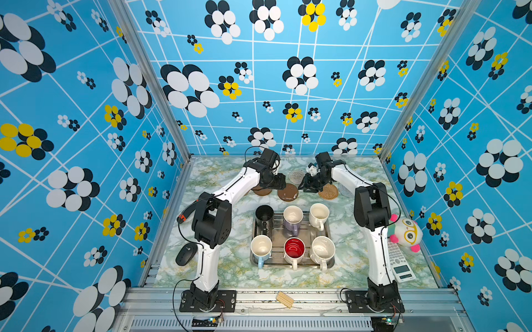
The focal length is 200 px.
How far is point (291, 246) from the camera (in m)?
0.87
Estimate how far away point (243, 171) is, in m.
0.66
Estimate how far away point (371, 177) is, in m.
1.13
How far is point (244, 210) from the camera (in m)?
1.01
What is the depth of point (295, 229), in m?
0.86
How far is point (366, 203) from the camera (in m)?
0.62
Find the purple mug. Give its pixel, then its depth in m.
(293, 216), 0.962 m
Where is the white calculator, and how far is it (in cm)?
(396, 256), 84.1 cm
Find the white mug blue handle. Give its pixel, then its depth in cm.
(261, 246), 87.5 cm
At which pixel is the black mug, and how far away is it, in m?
(264, 214), 0.948 m
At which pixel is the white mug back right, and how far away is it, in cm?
(320, 210), 90.7 cm
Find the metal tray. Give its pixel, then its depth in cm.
(294, 239), 82.4 cm
